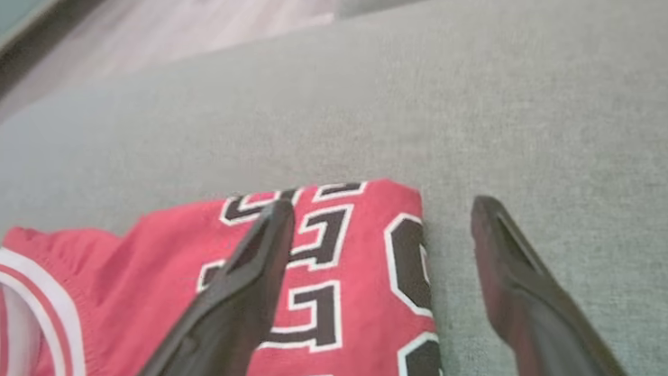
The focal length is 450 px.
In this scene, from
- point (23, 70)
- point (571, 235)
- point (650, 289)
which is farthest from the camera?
point (23, 70)

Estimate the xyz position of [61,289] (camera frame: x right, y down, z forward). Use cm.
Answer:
(-12.9, 4.8, 22.3)

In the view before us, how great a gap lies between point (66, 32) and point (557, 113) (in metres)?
2.533

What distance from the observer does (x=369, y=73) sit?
297mm

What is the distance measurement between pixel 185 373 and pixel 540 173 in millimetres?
172

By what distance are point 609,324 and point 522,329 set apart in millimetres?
96

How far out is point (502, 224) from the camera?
0.092m

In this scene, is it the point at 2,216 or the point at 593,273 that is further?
the point at 2,216

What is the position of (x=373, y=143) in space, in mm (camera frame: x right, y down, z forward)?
(22, -25, 246)

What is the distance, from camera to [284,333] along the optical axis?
0.159m

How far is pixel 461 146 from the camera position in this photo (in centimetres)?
21.9

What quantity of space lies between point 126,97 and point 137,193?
0.172m

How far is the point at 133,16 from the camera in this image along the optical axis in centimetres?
196.2

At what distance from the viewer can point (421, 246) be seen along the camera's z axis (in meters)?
0.176

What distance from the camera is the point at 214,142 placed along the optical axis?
31.4 centimetres

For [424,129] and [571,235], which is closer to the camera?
[571,235]

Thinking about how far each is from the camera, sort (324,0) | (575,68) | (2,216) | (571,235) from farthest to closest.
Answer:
(324,0) → (2,216) → (575,68) → (571,235)

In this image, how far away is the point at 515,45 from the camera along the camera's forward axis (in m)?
0.258

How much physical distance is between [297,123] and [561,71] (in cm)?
16.0

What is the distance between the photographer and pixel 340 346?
15.0 cm

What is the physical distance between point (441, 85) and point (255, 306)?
0.682ft

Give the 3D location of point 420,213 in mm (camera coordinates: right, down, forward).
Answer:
(37, 11, 187)

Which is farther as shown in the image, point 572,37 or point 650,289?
point 572,37
